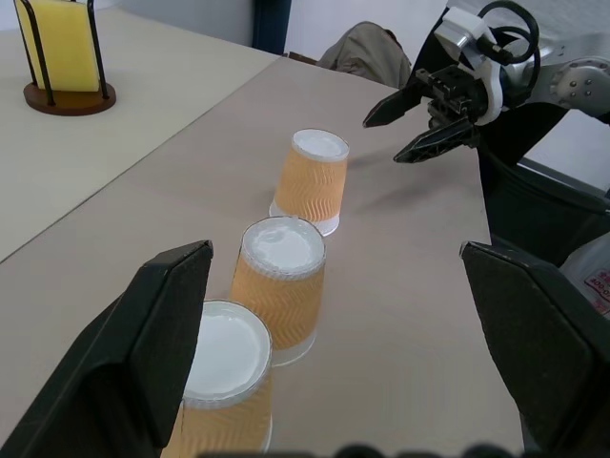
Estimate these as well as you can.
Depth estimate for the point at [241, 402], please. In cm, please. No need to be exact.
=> approx. 16 centimetres
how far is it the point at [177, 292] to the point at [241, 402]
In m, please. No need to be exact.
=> approx. 0.10 metres
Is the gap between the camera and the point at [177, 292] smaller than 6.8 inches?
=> yep
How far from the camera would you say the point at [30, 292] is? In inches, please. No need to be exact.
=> approx. 10 inches
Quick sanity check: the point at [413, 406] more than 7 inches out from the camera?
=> yep
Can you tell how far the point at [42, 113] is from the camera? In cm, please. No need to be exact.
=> approx. 44 centimetres
